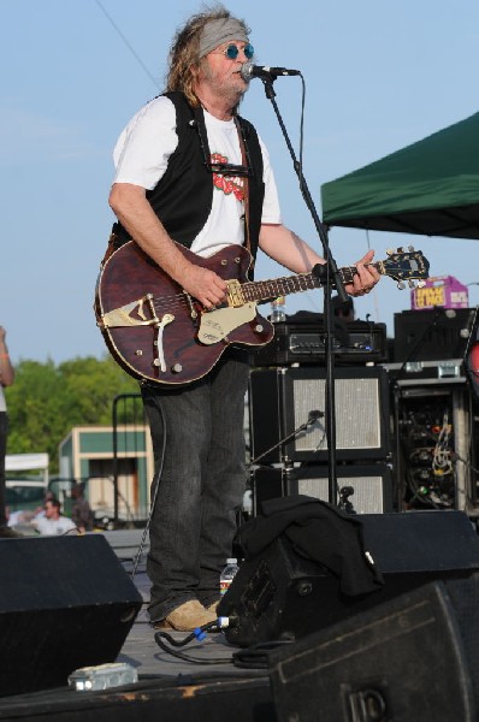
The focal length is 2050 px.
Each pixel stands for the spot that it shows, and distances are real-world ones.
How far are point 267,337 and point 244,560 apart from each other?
1.48 metres

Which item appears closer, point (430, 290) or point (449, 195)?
point (449, 195)

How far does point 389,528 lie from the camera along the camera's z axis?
616 centimetres

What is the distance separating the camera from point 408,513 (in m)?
6.31

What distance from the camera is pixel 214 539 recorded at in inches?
302

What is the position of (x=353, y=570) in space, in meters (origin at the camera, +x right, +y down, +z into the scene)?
(0.33, 0.60, 5.87)

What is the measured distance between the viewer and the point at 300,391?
12.3 meters

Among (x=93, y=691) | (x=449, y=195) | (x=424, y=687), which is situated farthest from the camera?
(x=449, y=195)

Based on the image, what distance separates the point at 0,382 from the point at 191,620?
6948 millimetres

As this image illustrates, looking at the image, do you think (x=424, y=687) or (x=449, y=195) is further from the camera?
(x=449, y=195)

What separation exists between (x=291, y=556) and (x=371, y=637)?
2.02 m

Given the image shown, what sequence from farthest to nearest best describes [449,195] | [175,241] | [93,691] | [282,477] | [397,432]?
[397,432] > [282,477] > [449,195] > [175,241] > [93,691]

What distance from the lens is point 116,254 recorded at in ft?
24.1

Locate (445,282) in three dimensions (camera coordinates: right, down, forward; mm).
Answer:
(1653, -632, 16407)

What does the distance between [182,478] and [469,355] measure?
583cm

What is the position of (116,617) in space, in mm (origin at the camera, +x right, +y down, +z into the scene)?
(-315, 655, 5224)

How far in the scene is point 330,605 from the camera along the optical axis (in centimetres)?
598

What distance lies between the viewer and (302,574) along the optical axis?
586 cm

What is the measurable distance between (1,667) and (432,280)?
39.3 feet

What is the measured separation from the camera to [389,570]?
5.98m

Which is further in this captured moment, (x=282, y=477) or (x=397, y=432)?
(x=397, y=432)

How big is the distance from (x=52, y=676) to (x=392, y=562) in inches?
53.4

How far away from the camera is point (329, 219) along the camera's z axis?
10.9 metres
